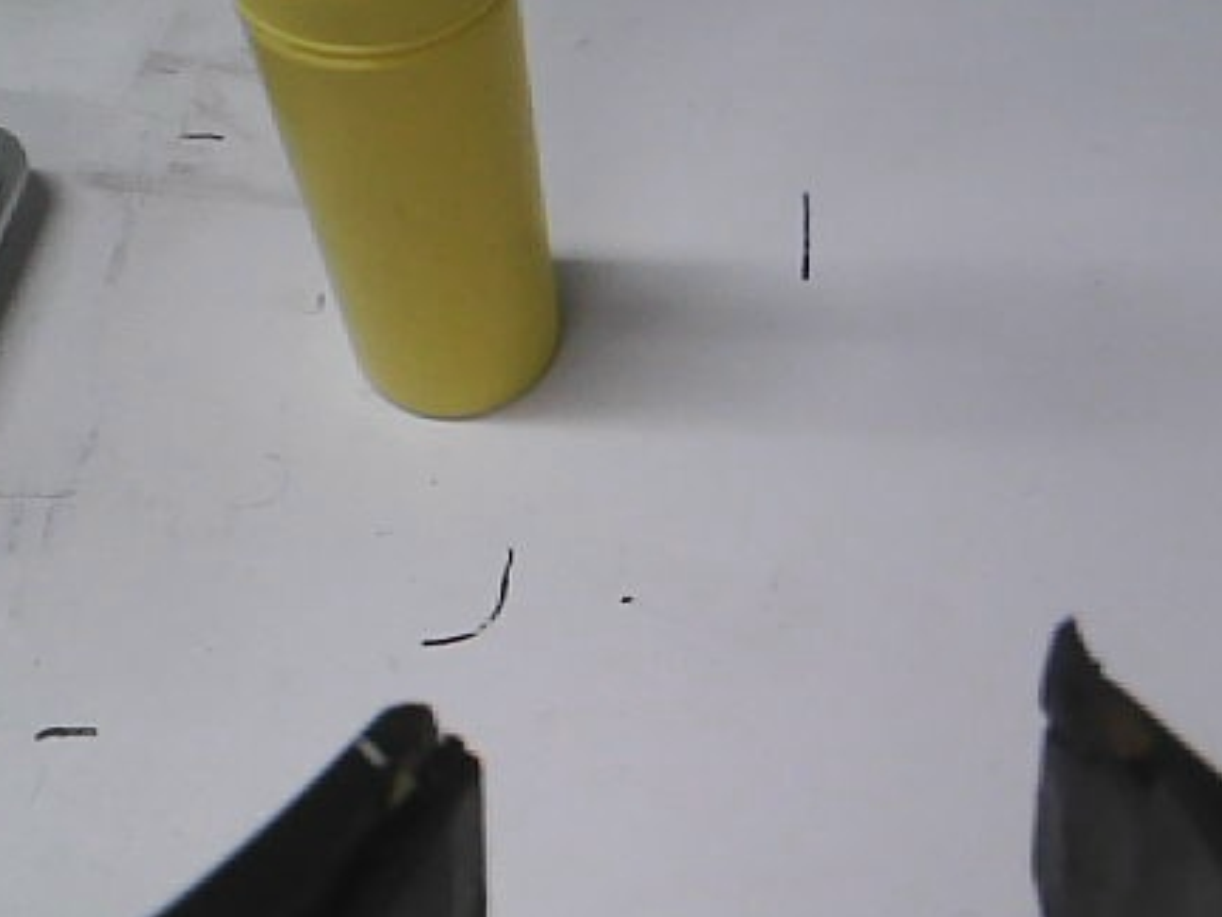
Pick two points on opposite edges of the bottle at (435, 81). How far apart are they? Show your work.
Real size ≈ 5.8 cm
Edge pixels: (277, 121), (524, 59)
Size in the image = √((524 − 277)² + (121 − 59)²) = 255 px
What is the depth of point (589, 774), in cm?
35.7
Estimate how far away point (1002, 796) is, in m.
0.356
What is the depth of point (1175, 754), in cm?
9.7
